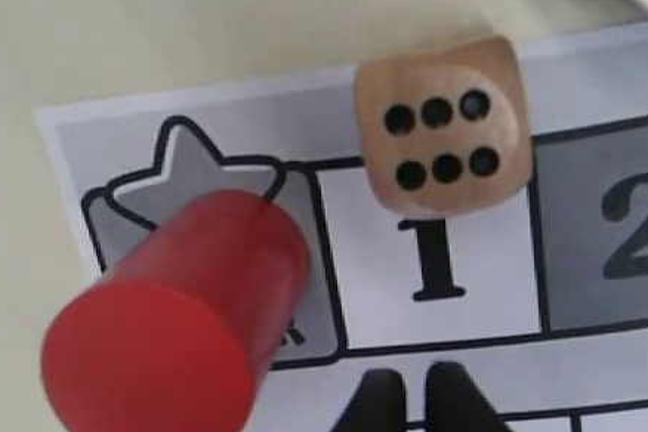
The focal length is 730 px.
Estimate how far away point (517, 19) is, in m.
0.147
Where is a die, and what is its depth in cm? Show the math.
Position in the image: (440, 116)
Opposite edges: (363, 147), (525, 116)
Apparent span = √((525 − 363)² + (147 − 116)²) = 165 px
Real span ≈ 2.8 cm
Distance from the camera = focal length × real span ÷ apparent span = 730 × 2.8 ÷ 165 = 12.4 cm
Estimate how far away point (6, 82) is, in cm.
15.6
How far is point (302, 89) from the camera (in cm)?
15.4
